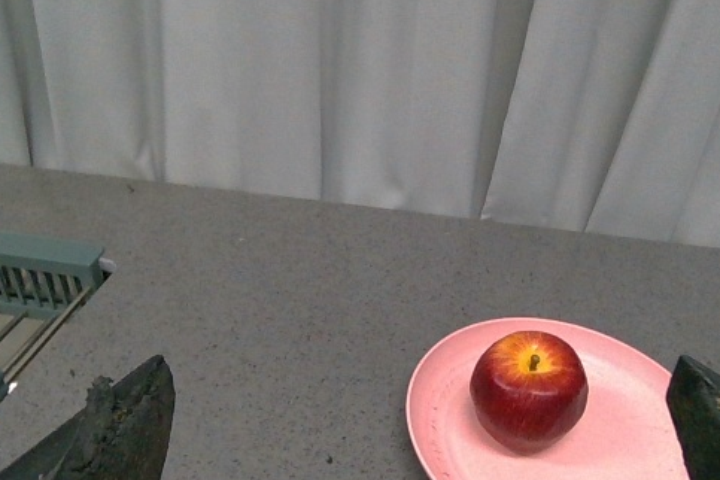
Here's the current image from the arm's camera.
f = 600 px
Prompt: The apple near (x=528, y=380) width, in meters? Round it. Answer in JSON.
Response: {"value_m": 0.08}

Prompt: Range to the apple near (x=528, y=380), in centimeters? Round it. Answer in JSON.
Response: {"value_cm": 40}

